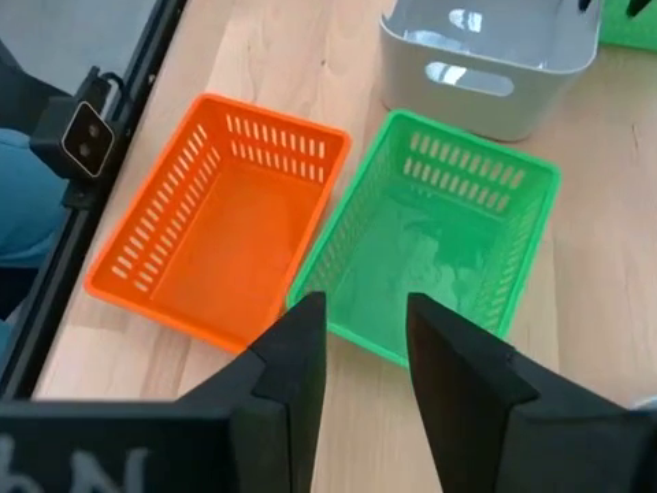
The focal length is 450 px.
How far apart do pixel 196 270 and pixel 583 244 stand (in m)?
0.271

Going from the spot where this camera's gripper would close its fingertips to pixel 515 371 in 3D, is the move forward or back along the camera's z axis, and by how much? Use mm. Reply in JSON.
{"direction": "back", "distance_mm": 42}

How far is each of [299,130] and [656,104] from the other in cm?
29.2

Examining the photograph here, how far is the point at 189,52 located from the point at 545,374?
0.417 metres

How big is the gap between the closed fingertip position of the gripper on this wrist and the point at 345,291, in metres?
0.192

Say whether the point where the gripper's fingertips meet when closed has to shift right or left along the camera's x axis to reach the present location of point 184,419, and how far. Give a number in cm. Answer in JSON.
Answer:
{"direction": "left", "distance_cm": 2.0}

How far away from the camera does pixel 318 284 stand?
266 millimetres

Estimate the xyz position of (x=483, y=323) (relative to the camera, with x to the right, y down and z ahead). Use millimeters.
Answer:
(91, 45, 260)

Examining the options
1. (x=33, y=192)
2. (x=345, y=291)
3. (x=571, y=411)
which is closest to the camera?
(x=571, y=411)

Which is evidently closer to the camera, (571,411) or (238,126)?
(571,411)

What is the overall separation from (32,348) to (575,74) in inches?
15.10

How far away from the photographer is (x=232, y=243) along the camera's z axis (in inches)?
12.51

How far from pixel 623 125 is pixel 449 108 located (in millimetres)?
146

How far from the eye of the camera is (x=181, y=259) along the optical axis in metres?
0.313

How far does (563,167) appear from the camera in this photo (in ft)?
1.103

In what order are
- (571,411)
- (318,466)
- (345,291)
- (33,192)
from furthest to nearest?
(33,192) → (345,291) → (318,466) → (571,411)

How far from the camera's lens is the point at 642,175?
0.330 m

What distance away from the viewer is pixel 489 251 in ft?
1.016

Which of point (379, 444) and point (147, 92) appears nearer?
point (379, 444)

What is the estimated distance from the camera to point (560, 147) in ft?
1.127

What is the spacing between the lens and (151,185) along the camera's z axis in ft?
0.913

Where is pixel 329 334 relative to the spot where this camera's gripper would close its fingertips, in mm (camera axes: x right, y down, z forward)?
(-9, 38, 179)

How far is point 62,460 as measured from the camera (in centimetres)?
3.5

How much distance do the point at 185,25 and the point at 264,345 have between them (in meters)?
0.425

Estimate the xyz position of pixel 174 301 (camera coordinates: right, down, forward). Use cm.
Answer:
(-10.5, 3.8, 30.0)

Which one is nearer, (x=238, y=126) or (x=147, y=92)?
(x=238, y=126)

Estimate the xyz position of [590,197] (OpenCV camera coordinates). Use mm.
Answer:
(191, -35, 324)
